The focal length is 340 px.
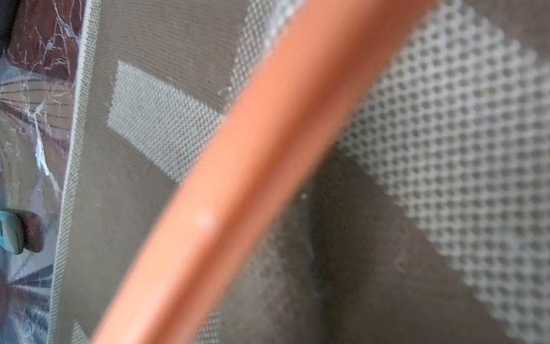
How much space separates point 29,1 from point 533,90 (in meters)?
0.382

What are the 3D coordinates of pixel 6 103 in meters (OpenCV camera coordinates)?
(-0.285, -0.066, 0.365)

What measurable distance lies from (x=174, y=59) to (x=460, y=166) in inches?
3.83

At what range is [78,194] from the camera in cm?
19.3

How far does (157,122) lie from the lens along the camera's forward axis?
0.433 ft

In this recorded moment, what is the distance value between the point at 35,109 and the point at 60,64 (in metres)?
0.066

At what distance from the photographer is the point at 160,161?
130 mm

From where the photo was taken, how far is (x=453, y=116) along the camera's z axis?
6.4cm

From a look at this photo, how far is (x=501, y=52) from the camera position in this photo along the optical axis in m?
0.059

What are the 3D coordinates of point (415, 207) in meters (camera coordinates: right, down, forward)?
(0.028, 0.007, 0.068)

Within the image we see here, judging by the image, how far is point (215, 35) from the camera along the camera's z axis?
0.352 ft

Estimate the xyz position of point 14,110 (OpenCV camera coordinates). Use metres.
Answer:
(-0.259, -0.056, 0.342)

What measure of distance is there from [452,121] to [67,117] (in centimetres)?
26.1

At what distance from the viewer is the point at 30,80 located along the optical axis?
1.006 feet

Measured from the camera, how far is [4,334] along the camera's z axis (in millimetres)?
365

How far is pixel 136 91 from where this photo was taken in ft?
0.479
